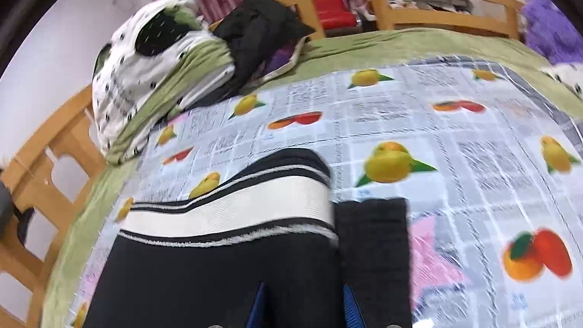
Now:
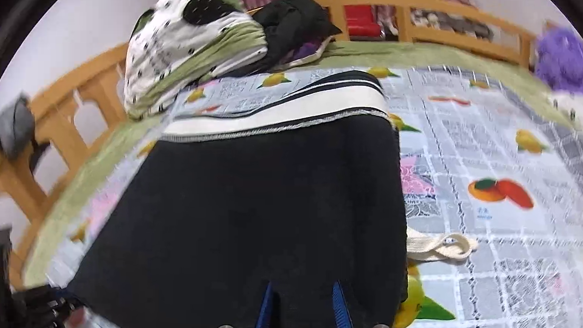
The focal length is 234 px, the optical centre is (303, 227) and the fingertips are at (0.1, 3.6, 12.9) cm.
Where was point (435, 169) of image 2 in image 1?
[460, 236]
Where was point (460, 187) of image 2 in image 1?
[492, 261]
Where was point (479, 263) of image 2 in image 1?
out of view
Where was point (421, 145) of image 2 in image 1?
[438, 194]
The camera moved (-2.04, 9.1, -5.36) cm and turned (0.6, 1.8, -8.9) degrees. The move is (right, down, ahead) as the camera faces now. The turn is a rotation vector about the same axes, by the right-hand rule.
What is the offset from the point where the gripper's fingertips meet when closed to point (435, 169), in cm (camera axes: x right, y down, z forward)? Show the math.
Same point in image 1: (460, 236)
Lens distortion: too large to triangulate
Depth ≈ 21.8 cm
Right of the camera ≈ 14.2 cm
Down from the camera ≈ -6.2 cm
From the fingertips = (right, down, depth) − fingertips = (14.2, -6.2, 21.8) − (0.1, 3.6, 12.9) = (14.1, -9.8, 8.9) cm
Between the fingers? no
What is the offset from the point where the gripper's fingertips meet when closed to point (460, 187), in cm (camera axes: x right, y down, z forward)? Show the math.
Same point in image 1: (492, 261)
Lens distortion: too large to triangulate
Depth ≈ 19.4 cm
Right of the camera ≈ 15.7 cm
Down from the camera ≈ -4.0 cm
From the fingertips = (right, down, depth) − fingertips = (15.7, -4.0, 19.4) − (0.1, 3.6, 12.9) = (15.6, -7.6, 6.5) cm
Between the fingers? no
